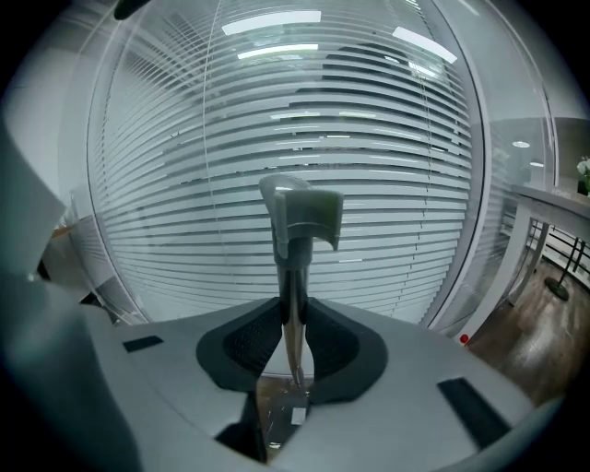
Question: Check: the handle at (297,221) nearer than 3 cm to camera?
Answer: Nope.

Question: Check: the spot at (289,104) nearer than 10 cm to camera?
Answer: Nope.

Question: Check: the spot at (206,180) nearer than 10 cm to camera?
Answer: Nope.

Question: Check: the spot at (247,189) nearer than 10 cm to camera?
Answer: Nope.

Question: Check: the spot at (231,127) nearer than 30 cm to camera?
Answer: Yep.

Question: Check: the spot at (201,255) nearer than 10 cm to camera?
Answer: Nope.

